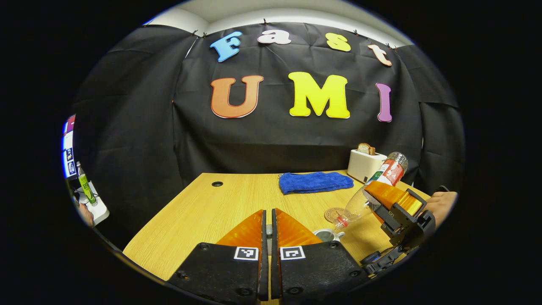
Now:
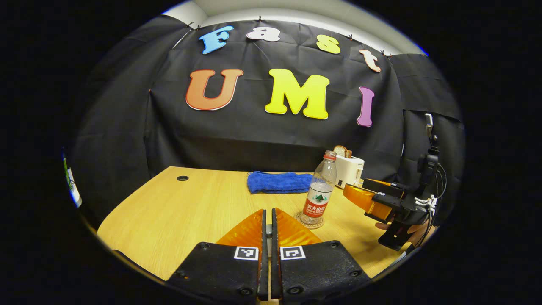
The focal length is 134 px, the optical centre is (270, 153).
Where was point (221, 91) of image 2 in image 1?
[245, 98]
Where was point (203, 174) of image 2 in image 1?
[236, 178]
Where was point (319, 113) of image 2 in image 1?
[341, 113]
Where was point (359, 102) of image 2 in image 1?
[377, 98]
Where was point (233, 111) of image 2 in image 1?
[260, 116]
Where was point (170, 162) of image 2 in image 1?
[202, 169]
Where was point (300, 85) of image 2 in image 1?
[320, 87]
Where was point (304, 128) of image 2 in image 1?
[328, 129]
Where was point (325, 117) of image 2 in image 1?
[347, 116]
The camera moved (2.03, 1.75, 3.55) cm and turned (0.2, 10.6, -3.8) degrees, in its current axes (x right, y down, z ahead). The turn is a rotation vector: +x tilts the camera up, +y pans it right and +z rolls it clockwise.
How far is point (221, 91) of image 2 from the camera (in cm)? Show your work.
In image 1: (245, 98)
Lens distortion: too large to triangulate
Estimated depth ≈ 58.0 cm
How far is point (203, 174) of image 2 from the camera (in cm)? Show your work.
In image 1: (236, 178)
Lens distortion: too large to triangulate
Estimated depth ≈ 54.9 cm
